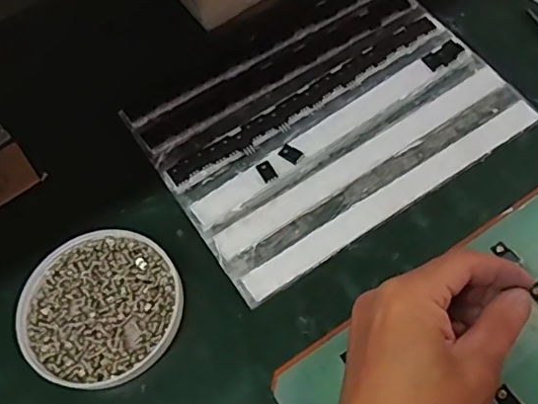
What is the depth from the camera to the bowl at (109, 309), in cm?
34.9
